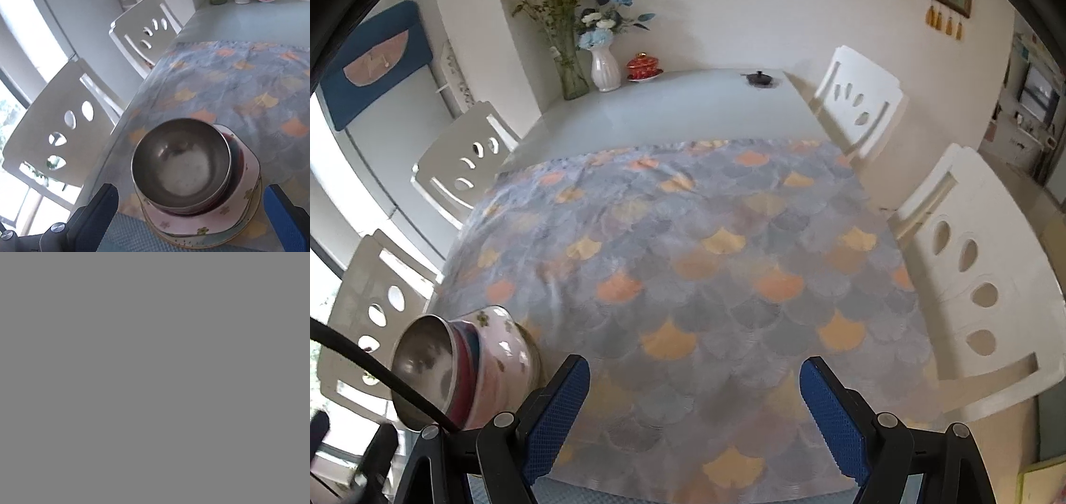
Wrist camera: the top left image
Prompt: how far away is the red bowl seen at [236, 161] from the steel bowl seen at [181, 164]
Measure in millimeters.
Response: 75 millimeters

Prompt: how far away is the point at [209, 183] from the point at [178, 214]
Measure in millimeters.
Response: 51 millimeters

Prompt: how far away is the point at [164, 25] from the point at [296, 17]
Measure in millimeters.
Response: 551 millimeters

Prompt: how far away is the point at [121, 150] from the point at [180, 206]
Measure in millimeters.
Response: 261 millimeters

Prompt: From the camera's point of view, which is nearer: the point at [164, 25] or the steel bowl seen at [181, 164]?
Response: the steel bowl seen at [181, 164]

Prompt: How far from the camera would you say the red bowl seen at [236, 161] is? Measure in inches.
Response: 8.4 inches

